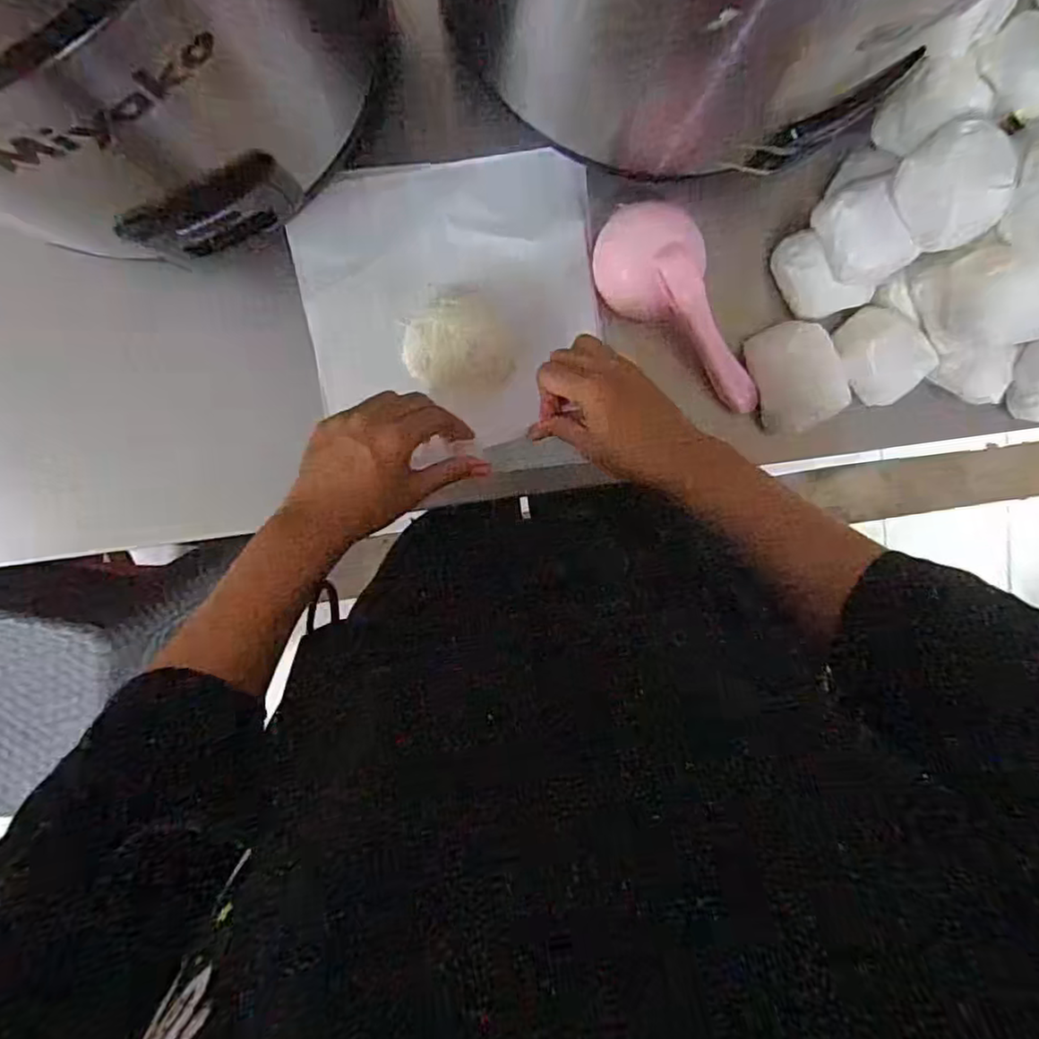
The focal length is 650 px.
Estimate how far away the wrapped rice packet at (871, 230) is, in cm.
53.2
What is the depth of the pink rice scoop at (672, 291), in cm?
53.3
